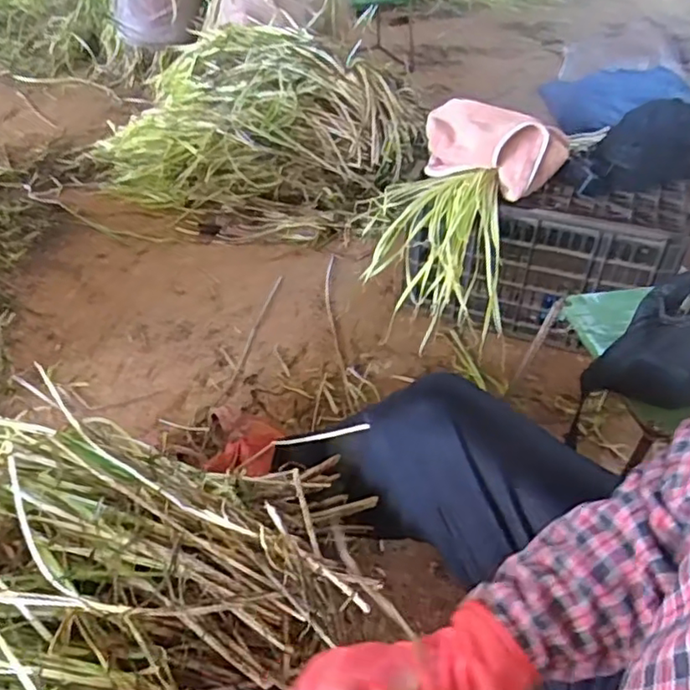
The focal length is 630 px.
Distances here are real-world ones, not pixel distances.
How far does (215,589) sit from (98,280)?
3.120 feet

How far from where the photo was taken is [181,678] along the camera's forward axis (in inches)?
20.24

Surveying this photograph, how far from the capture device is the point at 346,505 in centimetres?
67.5

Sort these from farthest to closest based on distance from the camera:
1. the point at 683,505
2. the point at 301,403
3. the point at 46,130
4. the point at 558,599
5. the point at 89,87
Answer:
the point at 89,87 > the point at 46,130 > the point at 301,403 > the point at 558,599 > the point at 683,505

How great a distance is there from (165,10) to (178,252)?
101.4 cm

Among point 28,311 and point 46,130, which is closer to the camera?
point 28,311

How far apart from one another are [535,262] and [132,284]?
2.674ft

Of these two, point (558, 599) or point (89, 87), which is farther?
point (89, 87)

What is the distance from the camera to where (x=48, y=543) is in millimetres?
518

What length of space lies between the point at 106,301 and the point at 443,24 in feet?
6.49

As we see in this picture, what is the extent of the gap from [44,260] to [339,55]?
0.86 m

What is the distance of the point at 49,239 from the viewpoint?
1.43 m

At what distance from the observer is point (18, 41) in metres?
2.32

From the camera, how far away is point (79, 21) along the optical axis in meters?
2.21

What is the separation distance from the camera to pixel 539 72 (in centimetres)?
214.2

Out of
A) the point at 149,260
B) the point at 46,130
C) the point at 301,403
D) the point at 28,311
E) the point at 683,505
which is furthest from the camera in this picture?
the point at 46,130

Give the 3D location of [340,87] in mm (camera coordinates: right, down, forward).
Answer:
(-11, -629, 1542)

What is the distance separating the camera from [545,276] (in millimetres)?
1108

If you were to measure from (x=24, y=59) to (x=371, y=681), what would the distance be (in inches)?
98.20

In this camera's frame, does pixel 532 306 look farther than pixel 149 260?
No

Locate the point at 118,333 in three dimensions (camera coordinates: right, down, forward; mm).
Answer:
(-436, -22, 1203)

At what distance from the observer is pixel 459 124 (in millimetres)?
1098

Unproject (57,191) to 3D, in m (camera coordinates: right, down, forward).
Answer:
(-0.734, -0.392, 1.603)
